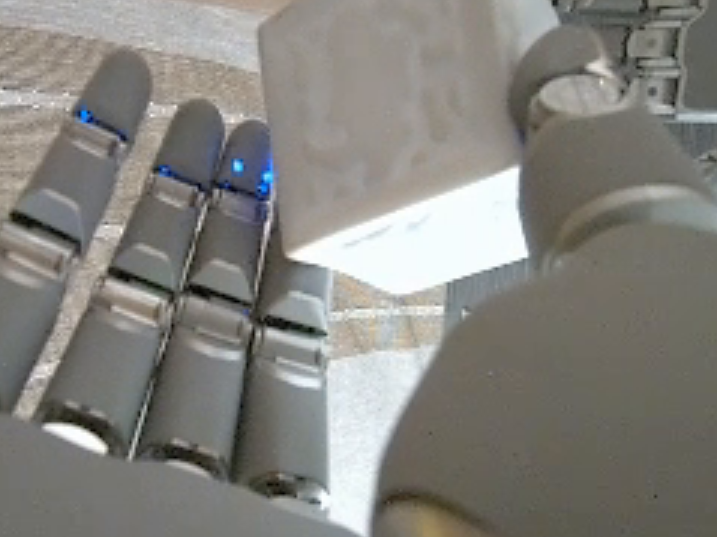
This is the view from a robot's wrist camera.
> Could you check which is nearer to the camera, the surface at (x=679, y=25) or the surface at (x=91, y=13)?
The surface at (x=679, y=25).
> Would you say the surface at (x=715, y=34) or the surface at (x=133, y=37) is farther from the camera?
The surface at (x=133, y=37).
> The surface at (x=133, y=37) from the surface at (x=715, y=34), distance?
About 46.7 centimetres.
